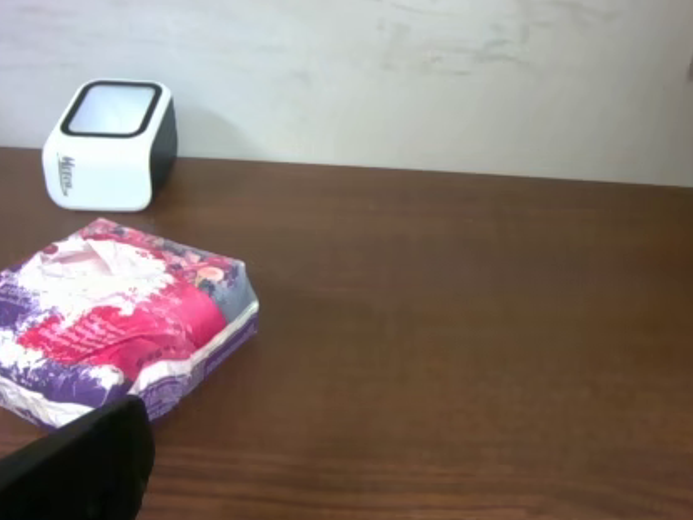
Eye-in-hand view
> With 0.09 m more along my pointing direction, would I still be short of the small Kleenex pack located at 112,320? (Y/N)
Y
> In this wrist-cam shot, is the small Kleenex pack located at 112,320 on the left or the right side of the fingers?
left
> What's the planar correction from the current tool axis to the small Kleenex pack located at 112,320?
left 0.156 m; down 0.085 m
